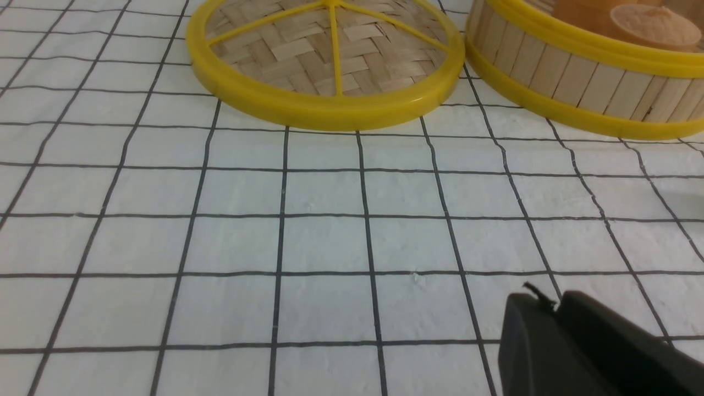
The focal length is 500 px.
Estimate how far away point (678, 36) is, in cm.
33.6
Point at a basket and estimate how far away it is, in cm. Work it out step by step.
Location: (617, 88)
Edge pixels: (568, 124), (599, 34)
Size in the image = √((599 - 568)² + (124 - 34)²) = 95 px
Physical size ≈ 6.6 cm
Distance = focal length × physical size / size in the image = 500 × 6.6 / 95 = 34.7 cm
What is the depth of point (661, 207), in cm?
31.6
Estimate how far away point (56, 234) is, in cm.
25.7
